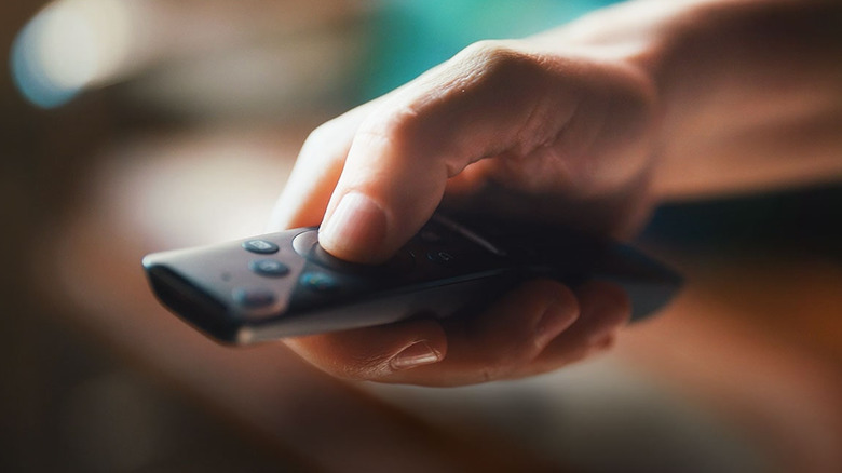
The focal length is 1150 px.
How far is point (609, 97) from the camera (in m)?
0.380
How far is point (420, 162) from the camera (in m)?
0.316
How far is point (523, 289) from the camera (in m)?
0.340
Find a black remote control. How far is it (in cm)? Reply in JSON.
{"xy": [390, 287], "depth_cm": 29.6}
